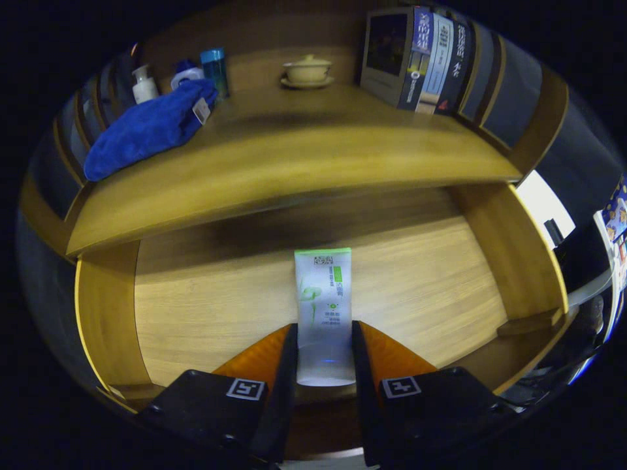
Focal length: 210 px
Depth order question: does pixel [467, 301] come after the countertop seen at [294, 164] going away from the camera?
yes
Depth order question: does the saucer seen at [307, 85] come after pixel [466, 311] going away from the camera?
yes
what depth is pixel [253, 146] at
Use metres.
0.166 m
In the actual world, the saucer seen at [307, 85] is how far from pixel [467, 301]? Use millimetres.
438 mm
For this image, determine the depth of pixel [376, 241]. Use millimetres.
257 mm
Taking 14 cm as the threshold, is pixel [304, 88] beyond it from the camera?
yes
